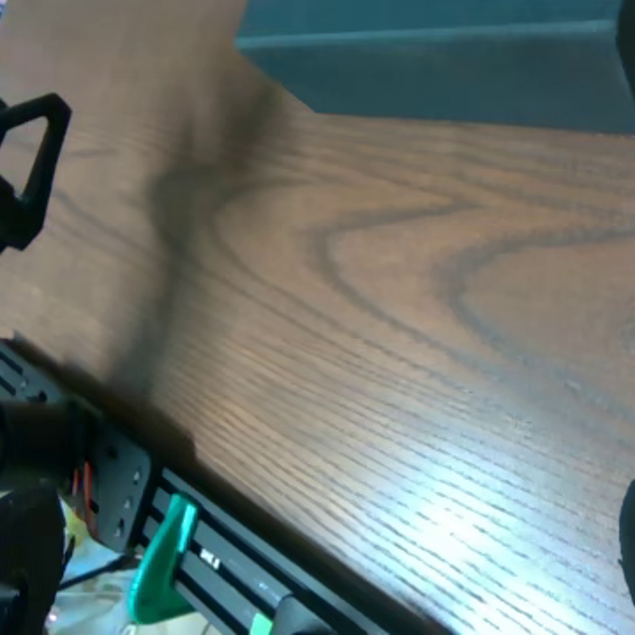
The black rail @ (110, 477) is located 339 millimetres from the end effector's fingertips.
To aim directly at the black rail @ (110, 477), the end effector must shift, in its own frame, down.
